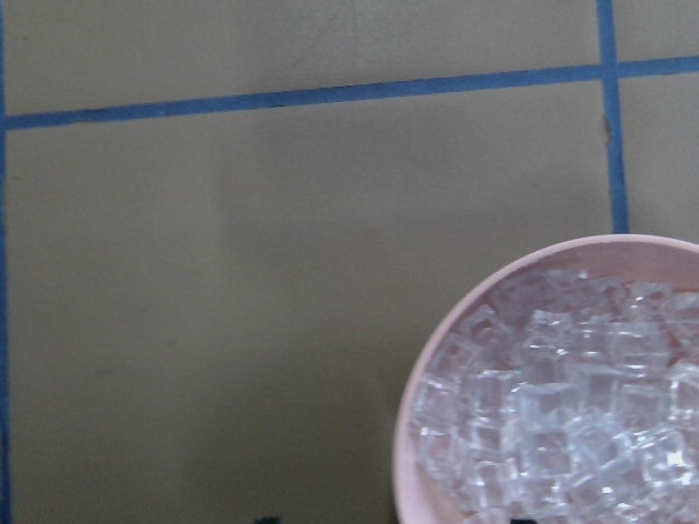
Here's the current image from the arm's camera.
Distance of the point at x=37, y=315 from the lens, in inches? 13.7
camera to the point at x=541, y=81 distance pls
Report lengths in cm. 33.2
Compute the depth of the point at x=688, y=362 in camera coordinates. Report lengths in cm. 26.2
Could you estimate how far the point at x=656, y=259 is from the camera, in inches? 10.0
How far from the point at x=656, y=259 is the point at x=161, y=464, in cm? 32.1
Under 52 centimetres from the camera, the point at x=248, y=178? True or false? true
